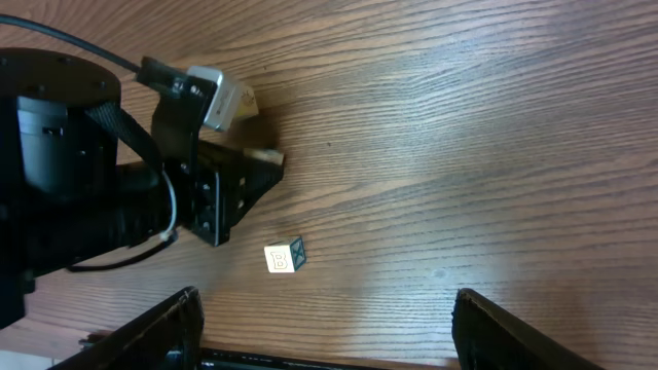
<question>What's the range from the camera to the surface at (215,345)? Measure in cm.</question>
<answer>44.5</answer>
<question>Depth reading at the surface at (508,279)? Measure in cm.</question>
<answer>29.4</answer>
<question>the depth at the surface at (429,103)? Measure in cm.</question>
<answer>29.1</answer>
<question>Let me know whether the surface at (264,156) is farther from the camera than 20 centimetres.</question>
<answer>Yes</answer>
<question>How far does the camera sit from the surface at (65,308)? Measure in cm.</question>
<answer>56.0</answer>
<question>Would you say the surface at (528,37) sits under 40 centimetres away from the camera?</question>
<answer>Yes</answer>
<question>what is distance of the surface at (446,235) to the camera
Measure in cm.</question>
<answer>30.7</answer>
<question>How far is the surface at (508,279) away from the surface at (65,308)? Measure in cm.</question>
<answer>67.3</answer>
